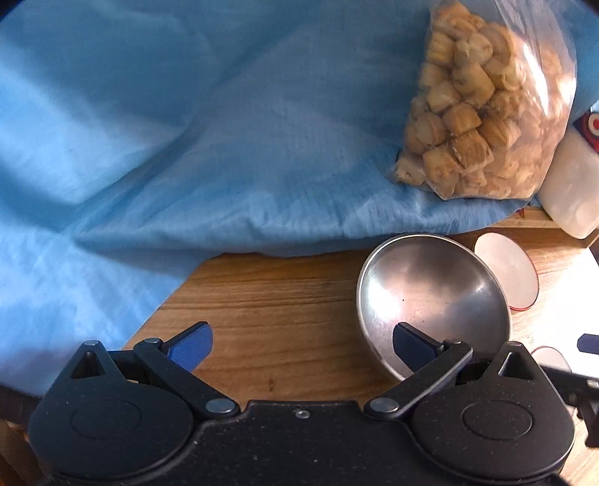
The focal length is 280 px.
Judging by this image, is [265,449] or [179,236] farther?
[179,236]

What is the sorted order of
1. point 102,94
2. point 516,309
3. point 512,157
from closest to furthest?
point 102,94, point 512,157, point 516,309

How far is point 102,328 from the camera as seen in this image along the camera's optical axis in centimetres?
17.6

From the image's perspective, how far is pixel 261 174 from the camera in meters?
0.199

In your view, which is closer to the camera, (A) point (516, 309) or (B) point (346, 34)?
(B) point (346, 34)

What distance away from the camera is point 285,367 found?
193 mm

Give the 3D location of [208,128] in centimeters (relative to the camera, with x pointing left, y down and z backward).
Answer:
(7.1, -9.6, -18.5)

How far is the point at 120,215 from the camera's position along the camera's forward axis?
0.174 m

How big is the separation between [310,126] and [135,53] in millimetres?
144

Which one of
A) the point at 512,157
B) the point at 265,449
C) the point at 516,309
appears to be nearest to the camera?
the point at 265,449

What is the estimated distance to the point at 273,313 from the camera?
0.218 metres

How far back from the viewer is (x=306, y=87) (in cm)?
18.7

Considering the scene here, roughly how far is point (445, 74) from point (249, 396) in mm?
263

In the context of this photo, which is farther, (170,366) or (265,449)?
(170,366)

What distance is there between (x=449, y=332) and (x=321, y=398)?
0.351 feet

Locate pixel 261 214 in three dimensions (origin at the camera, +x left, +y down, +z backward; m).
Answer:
(0.027, -0.029, -0.185)

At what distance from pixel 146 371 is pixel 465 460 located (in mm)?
91

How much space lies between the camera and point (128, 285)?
0.650ft

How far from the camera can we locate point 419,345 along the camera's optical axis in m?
0.114

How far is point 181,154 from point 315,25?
14.1cm

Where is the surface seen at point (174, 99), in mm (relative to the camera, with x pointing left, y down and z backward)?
(82, -102, -145)

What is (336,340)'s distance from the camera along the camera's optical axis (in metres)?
0.208

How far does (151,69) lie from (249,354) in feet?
0.667
